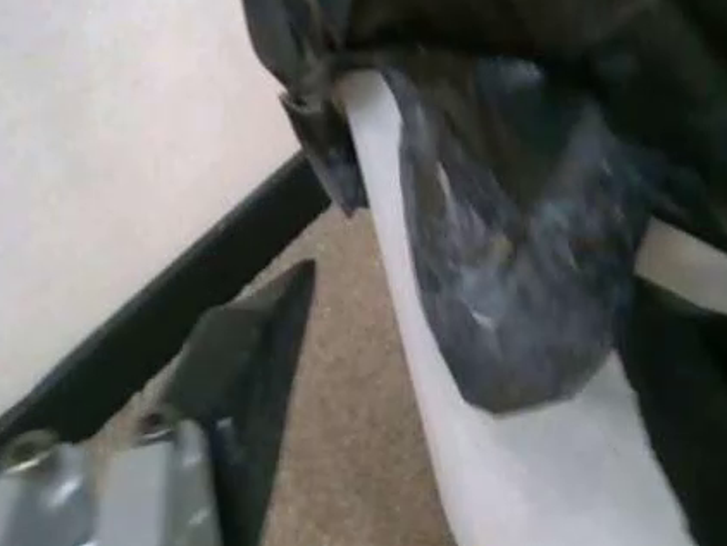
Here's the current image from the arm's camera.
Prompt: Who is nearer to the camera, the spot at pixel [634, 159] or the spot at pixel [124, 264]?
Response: the spot at pixel [634, 159]

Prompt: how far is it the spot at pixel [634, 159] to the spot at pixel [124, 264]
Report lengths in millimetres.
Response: 390 millimetres

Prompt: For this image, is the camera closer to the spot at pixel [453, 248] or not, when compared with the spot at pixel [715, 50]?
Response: no

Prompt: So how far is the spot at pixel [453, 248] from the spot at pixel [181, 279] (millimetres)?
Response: 364 millimetres

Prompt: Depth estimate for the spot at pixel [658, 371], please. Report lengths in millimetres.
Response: 105 millimetres

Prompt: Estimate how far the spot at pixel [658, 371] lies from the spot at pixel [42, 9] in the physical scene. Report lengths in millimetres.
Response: 371 millimetres

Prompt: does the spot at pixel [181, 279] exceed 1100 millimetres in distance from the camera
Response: no

